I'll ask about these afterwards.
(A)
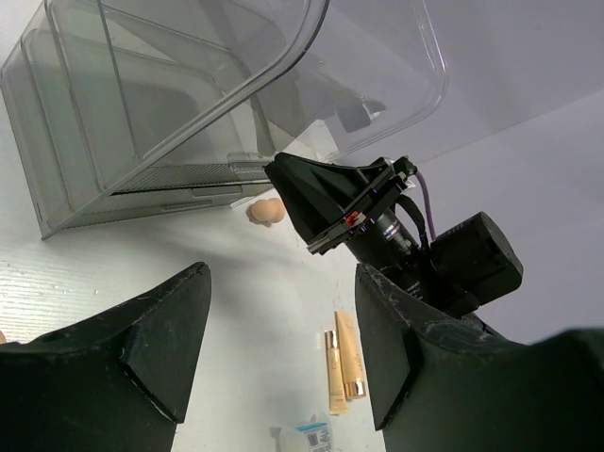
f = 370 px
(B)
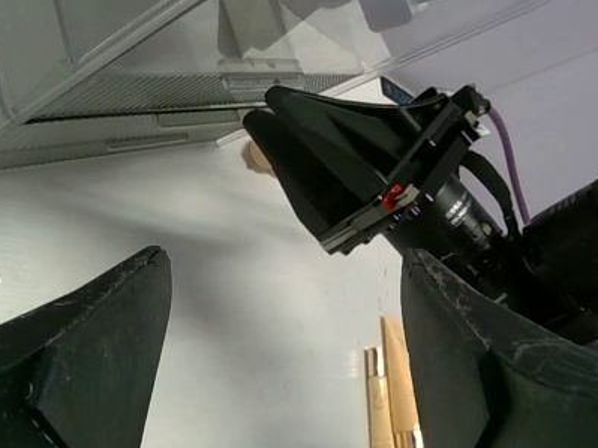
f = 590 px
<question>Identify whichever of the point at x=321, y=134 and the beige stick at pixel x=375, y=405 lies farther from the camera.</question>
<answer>beige stick at pixel x=375, y=405</answer>
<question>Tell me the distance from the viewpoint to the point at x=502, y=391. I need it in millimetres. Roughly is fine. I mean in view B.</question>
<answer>72</answer>
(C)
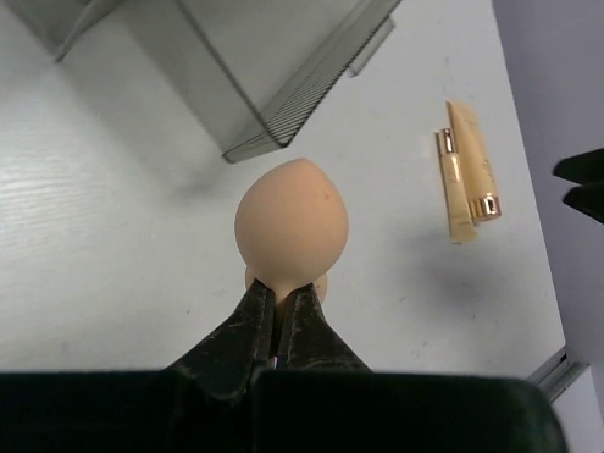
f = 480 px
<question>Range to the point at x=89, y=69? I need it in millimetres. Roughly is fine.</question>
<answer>290</answer>
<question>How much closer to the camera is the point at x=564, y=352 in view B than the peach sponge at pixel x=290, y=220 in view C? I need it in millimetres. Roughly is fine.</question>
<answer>45</answer>
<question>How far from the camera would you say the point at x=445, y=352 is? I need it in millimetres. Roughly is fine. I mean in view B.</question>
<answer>101</answer>
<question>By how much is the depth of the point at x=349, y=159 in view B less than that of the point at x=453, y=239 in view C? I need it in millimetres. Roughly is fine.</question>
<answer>219</answer>
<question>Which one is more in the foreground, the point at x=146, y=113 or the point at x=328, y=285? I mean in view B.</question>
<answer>point at x=146, y=113</answer>
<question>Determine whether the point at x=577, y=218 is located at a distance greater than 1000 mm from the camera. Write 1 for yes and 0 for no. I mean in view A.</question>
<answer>0</answer>
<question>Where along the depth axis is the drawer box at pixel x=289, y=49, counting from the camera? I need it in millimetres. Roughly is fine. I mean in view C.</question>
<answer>406</answer>
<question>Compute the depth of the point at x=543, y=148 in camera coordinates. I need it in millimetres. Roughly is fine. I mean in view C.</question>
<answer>723</answer>
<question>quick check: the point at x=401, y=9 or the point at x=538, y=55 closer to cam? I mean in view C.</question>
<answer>point at x=401, y=9</answer>
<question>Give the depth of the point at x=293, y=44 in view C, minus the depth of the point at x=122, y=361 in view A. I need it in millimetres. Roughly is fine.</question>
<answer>334</answer>
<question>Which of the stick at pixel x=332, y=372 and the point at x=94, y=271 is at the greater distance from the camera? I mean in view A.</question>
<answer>stick at pixel x=332, y=372</answer>
